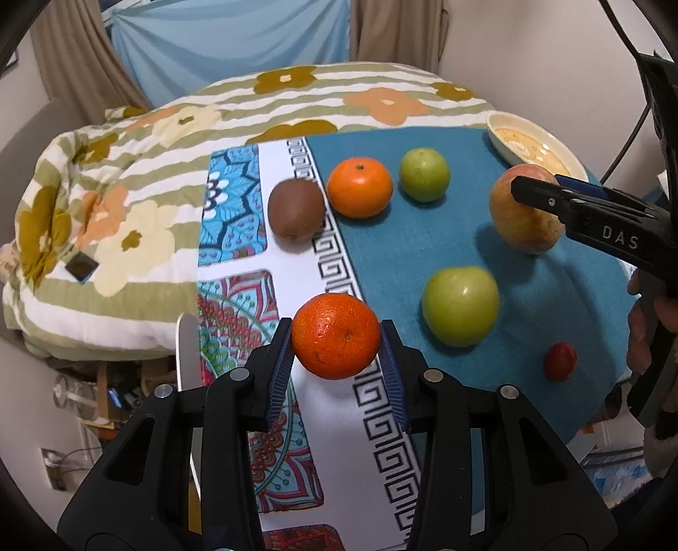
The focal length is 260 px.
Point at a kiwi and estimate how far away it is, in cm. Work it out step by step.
Pixel: (295, 201)
Edge pixels: (268, 210), (324, 210)
Size in the image = 324 - 268 = 56 px
True size ~ 4.6 cm
Depth = focal length * true size / size in the image = 260 * 4.6 / 56 = 21.4 cm
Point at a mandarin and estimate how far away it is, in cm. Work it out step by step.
Pixel: (335, 329)
Edge pixels: (291, 336), (380, 336)
Size in the image = 380 - 291 = 89 px
True size ~ 3.6 cm
Depth = focal length * true size / size in the image = 260 * 3.6 / 89 = 10.5 cm
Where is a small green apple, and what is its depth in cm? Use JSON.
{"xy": [424, 171], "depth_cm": 21.8}
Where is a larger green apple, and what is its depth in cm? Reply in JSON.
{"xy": [460, 303], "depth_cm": 14.2}
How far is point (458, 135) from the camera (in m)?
0.334
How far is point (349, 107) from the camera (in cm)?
73.0
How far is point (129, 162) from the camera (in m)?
0.628
